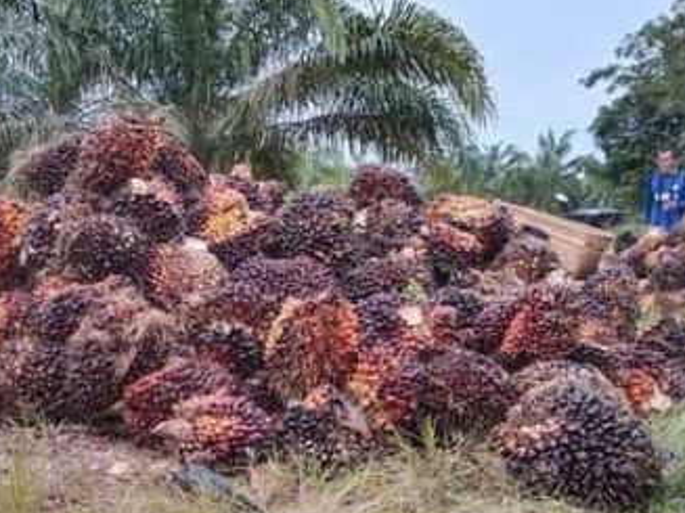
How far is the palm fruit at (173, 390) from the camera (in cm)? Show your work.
Opposite edges: (121, 424), (226, 369)
Actual size: about 31.2 cm
Size in the image = sqrt((226 - 121)^2 + (424 - 369)^2) = 119 px
Focal length: about 1320 px
Depth = focal length * actual size / size in the image = 1320 * 31.2 / 119 = 346.1 cm
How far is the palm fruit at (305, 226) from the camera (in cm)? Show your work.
Opposite edges: (266, 236), (356, 236)
Actual size: about 29.2 cm
Size in the image = 356 - 266 = 90 px
Depth = focal length * actual size / size in the image = 1320 * 29.2 / 90 = 428.3 cm
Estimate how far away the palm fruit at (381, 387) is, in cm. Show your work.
Opposite edges: (385, 344), (385, 432)
Actual size: about 22.4 cm
Size in the image = 432 - 344 = 88 px
Depth = focal length * actual size / size in the image = 1320 * 22.4 / 88 = 336.0 cm
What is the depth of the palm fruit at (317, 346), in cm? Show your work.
Opposite edges: (306, 296), (306, 397)
Actual size: about 26.6 cm
Size in the image = 397 - 296 = 101 px
Depth = focal length * actual size / size in the image = 1320 * 26.6 / 101 = 347.6 cm
